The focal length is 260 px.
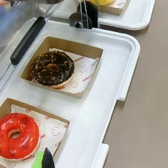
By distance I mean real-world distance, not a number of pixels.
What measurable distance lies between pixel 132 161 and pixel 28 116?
0.20 metres

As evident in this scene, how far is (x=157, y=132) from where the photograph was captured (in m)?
0.49

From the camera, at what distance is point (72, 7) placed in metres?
0.69

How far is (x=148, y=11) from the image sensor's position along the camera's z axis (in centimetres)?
65.2

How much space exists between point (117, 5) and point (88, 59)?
0.21 metres

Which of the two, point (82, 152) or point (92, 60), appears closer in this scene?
point (82, 152)

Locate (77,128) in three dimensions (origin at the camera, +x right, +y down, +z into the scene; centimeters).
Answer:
(-1.4, 8.3, 49.4)

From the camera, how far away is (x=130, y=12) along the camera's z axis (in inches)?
26.82

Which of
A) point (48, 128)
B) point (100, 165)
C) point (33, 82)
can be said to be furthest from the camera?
point (33, 82)

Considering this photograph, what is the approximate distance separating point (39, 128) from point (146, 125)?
205mm

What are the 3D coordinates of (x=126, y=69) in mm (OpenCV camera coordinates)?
(89, -31, 547)

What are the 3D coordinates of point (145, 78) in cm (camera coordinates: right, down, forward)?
(13.1, -1.1, 56.2)

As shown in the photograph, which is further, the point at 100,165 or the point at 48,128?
the point at 48,128

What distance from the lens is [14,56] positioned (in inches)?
13.63

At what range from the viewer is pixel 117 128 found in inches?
19.56

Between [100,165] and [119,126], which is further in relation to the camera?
[119,126]

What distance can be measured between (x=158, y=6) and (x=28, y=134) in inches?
19.81

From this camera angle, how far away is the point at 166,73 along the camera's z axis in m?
0.57

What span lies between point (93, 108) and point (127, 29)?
247 millimetres

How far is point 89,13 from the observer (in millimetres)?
615

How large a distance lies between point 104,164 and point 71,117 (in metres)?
0.11

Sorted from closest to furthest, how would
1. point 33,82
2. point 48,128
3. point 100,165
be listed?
point 100,165 < point 48,128 < point 33,82

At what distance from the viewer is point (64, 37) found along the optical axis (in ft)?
2.06
